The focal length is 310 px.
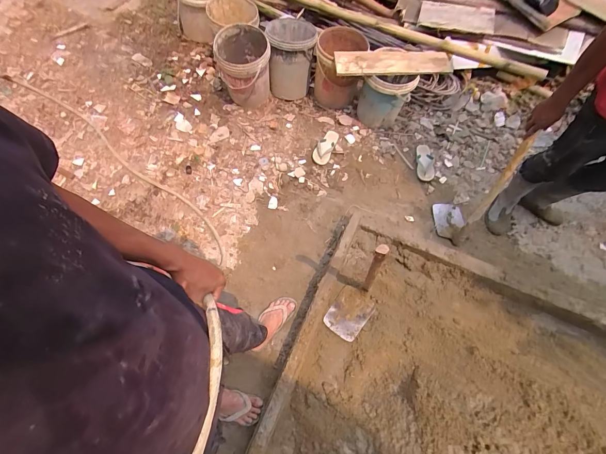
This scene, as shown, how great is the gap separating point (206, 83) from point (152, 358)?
6.827ft

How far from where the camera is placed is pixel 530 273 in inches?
59.03

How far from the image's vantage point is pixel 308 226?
159.9 centimetres

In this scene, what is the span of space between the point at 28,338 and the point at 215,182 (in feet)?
5.157

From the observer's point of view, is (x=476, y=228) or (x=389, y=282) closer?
(x=389, y=282)

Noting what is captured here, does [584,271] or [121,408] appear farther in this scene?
[584,271]

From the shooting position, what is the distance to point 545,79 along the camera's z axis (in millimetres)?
1861

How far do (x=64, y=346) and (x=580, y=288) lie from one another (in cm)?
199.1

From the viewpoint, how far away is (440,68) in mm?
1558

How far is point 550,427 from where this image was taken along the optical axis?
0.950 m

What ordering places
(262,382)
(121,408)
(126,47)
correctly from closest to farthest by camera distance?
1. (121,408)
2. (262,382)
3. (126,47)

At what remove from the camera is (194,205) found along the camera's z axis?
1.598 metres

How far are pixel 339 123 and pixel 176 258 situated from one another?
1.657 m

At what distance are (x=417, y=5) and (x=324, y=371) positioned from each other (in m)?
2.275

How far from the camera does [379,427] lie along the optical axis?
109.6 cm

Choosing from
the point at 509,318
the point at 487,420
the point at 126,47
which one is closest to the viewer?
the point at 487,420

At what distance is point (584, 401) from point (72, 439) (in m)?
1.439

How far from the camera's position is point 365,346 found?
131.8cm

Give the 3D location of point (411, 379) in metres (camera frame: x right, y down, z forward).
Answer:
(0.432, 0.609, 1.220)

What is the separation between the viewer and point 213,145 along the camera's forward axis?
1.773 m

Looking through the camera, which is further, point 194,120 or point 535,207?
point 194,120

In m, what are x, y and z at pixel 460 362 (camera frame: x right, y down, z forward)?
(0.607, 0.525, 1.180)

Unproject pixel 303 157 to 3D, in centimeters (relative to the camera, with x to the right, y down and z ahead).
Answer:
(0.5, -41.4, 182.2)
